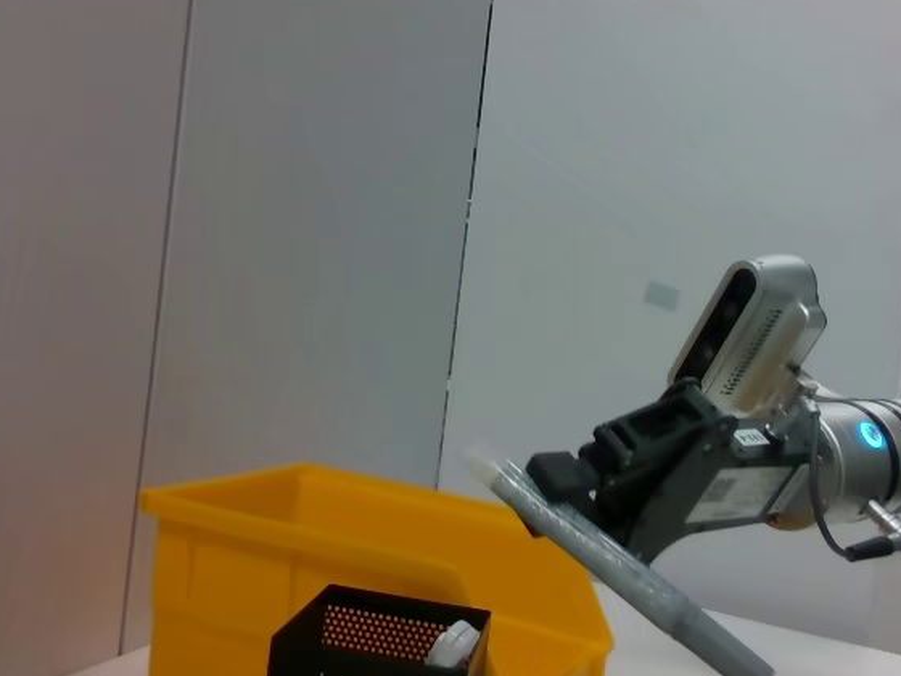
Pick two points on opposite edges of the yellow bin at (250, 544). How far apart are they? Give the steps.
Actual span ≈ 22.8 cm
Opposite edges: (155, 583), (589, 583)
Span in pixels = 589 - 155 = 434 px
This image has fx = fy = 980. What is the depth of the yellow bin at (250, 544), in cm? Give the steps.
Depth = focal length * actual span / span in pixels = 980 * 22.8 / 434 = 51.5 cm
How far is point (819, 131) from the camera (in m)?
0.86
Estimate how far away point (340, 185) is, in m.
0.76
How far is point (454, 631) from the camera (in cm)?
34.7
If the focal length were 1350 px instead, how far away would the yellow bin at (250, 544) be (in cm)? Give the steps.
Depth = focal length * actual span / span in pixels = 1350 * 22.8 / 434 = 70.9 cm
